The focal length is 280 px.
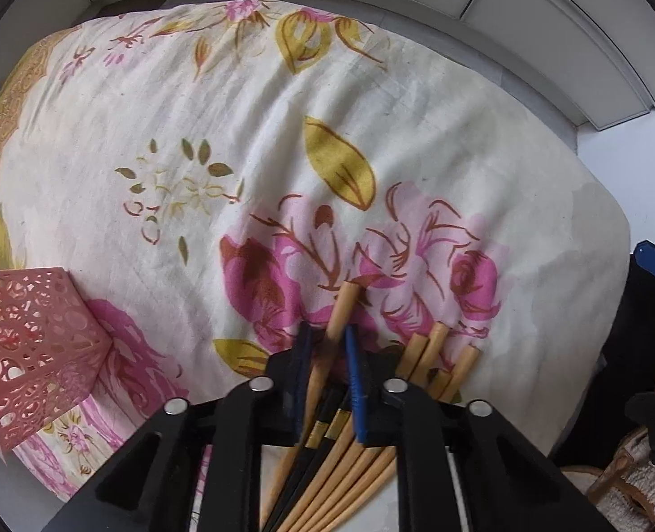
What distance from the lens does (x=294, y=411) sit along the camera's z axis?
0.073 metres

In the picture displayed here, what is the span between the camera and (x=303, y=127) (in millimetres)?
119

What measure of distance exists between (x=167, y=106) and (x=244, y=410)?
15.5cm

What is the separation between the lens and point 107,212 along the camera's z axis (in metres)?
0.121

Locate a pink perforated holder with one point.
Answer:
(25, 349)

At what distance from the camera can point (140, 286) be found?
12.4cm

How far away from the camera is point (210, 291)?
0.407ft

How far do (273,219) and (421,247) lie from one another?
0.070m

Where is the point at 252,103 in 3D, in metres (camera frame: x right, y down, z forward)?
(-0.038, -0.081, 0.118)

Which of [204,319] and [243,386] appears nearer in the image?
[243,386]

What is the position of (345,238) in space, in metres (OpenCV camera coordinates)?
(0.008, -0.013, 0.124)

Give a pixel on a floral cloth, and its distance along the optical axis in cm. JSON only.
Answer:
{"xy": [240, 152], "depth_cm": 12.0}

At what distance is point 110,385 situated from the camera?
0.126 metres

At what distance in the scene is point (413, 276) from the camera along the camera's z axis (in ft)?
0.411

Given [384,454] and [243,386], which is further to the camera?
[384,454]

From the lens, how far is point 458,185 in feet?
0.402

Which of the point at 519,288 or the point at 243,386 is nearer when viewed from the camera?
the point at 243,386

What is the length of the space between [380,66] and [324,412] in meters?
0.181

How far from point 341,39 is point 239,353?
0.177 metres
